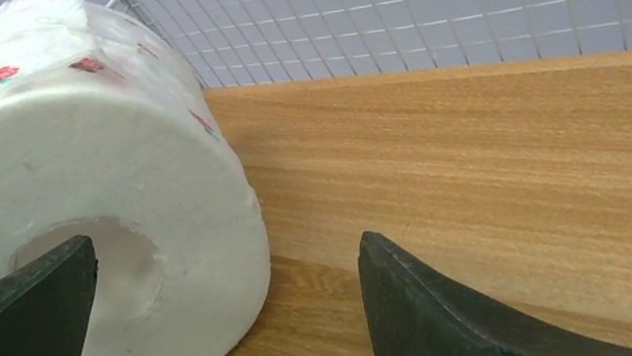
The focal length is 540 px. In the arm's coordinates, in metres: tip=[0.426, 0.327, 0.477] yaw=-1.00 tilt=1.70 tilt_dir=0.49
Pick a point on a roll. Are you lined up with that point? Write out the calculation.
Roll: pixel (77, 128)
Going straight down, the gripper lands at: (303, 324)
Gap right in the picture: about -0.010 m
Gap up in the picture: about 0.005 m
Picture right, in the arm's axes = (cos(yaw), sin(yaw)) = (cos(-1.00), sin(-1.00)) = (0.540, -0.841)
Picture up, in the arm's axes = (-sin(yaw), cos(yaw)) = (0.841, 0.540)
Move = gap right * picture right + gap up * picture up = -0.010 * (0.540, -0.841) + 0.005 * (0.841, 0.540) = (-0.001, 0.011) m
New position = tip + move = (0.426, 0.327) + (-0.001, 0.011) = (0.425, 0.338) m
Distance to move = sqrt((-0.001)^2 + 0.011^2) = 0.011 m
Lined up (within 0.02 m)? 0.011 < 0.02, so yes
